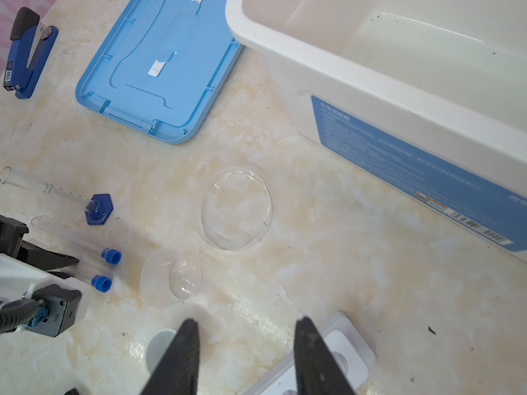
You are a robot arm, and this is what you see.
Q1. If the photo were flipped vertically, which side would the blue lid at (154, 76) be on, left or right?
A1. Left.

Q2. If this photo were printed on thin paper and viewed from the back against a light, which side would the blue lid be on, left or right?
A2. Right.

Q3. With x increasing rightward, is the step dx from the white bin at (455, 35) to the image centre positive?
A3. No.

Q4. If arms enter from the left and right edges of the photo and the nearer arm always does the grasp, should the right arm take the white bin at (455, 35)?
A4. Yes.

